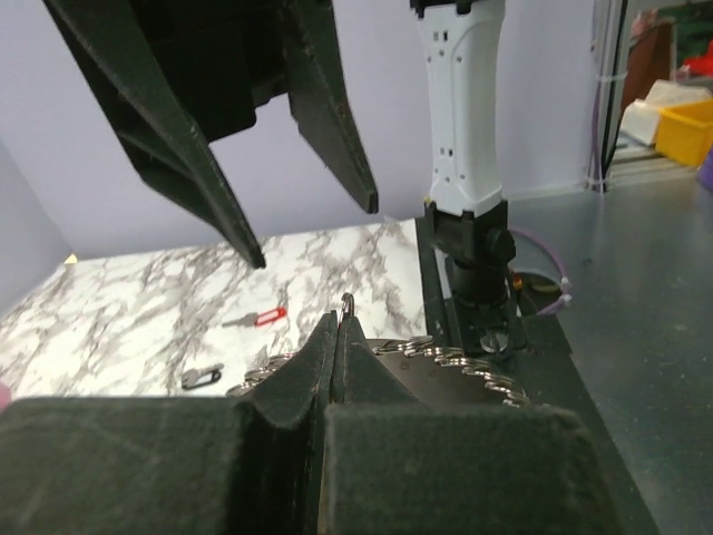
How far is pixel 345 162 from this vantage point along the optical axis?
0.174m

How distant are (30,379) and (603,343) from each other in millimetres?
726

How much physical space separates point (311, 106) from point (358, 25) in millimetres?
574

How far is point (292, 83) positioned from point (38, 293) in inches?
32.61

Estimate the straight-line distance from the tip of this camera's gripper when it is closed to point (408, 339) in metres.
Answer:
0.391

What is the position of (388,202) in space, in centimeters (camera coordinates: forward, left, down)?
(83.0, -5.5, -13.4)

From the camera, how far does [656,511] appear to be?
33.0 centimetres

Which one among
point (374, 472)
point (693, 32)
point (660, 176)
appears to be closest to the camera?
point (374, 472)

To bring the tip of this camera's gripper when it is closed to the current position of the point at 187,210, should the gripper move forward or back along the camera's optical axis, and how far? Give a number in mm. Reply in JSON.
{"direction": "forward", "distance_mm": 28}

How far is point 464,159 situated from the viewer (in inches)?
16.71

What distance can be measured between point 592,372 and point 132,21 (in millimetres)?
474

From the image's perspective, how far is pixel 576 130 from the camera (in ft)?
2.385

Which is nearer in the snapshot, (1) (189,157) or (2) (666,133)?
(1) (189,157)

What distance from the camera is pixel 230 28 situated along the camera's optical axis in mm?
174

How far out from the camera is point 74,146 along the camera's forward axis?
30.95 inches

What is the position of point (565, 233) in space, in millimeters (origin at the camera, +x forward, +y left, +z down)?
(661, -313, -60)

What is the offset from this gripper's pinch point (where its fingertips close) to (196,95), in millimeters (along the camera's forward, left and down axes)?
(34, 63, -94)

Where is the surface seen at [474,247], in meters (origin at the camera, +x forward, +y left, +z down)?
(0.466, -0.122, -0.026)

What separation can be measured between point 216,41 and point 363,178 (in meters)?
0.082

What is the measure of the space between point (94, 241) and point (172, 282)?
295mm

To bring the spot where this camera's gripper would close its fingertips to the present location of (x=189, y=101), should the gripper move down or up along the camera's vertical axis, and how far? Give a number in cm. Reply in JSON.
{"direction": "up", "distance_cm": 9.1}

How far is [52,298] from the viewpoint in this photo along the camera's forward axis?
766 millimetres

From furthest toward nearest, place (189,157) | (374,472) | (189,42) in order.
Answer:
(189,42) > (189,157) > (374,472)

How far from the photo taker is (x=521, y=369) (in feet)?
1.517

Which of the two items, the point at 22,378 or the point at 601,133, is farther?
the point at 601,133

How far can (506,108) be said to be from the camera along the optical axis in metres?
0.713

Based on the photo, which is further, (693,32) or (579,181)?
(693,32)
